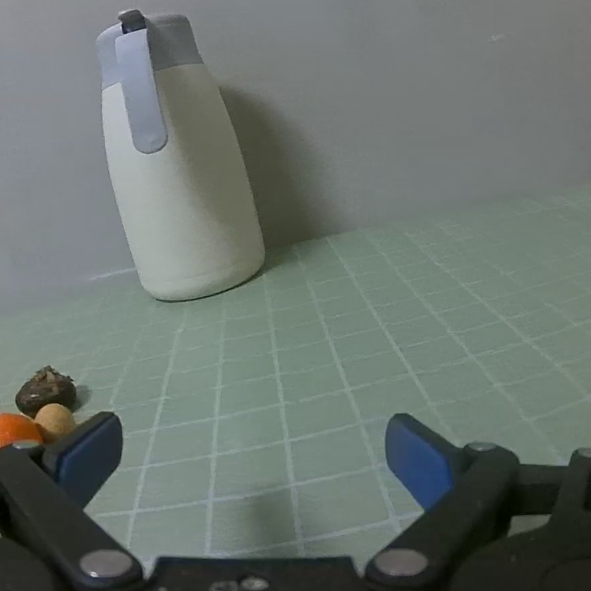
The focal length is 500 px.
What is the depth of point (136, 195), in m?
0.428
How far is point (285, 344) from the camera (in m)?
0.336
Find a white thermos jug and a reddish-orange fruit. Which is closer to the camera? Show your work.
White thermos jug: pixel (175, 165), depth ≈ 40.8 cm
Reddish-orange fruit: pixel (4, 428), depth ≈ 23.4 cm
Comparison: 23.4 < 40.8
Closer to the camera: reddish-orange fruit
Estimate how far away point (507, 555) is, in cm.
5.4
